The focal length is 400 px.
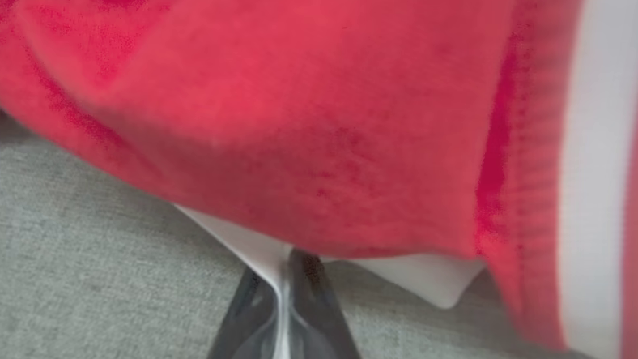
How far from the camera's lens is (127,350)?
80mm

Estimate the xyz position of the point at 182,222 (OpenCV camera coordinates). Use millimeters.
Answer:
(-34, 11, 97)

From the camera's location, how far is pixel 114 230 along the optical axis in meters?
0.10

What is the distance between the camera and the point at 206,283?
0.09 meters

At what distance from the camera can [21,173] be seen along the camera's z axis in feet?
0.33

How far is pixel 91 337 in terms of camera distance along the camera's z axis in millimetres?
80

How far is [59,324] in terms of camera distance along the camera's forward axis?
0.08 meters

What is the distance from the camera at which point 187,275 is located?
91 millimetres

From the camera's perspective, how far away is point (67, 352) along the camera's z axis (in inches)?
3.05

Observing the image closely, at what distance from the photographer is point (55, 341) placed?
0.257 feet
